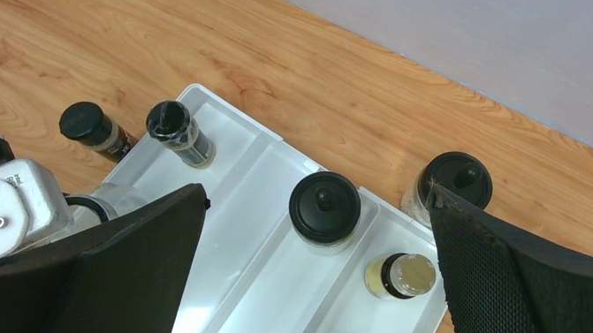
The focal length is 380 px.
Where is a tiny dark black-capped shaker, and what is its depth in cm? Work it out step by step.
Position in the image: (87, 126)
Edge pixels: (64, 112), (132, 146)
Size in the image = √((132 − 64)² + (146 − 112)²) = 76 px
Physical size ≈ 7.6 cm
Depth = focal length × physical size ÷ size in the image = 380 × 7.6 ÷ 76 = 38.0 cm
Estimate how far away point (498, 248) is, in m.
0.084
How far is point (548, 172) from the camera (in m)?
0.457
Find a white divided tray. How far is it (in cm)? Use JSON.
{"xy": [277, 299], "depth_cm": 40.1}
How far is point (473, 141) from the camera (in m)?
0.471
